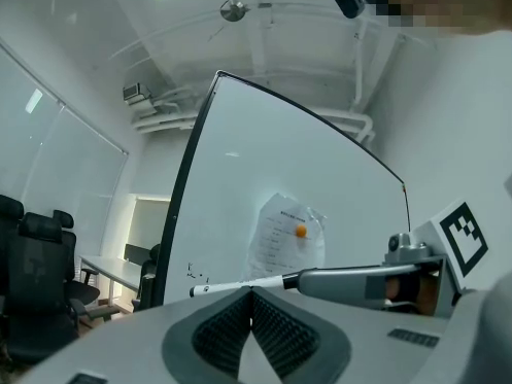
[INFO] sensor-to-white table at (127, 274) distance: 54 inches
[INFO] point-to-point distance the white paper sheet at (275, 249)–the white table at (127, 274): 72 inches
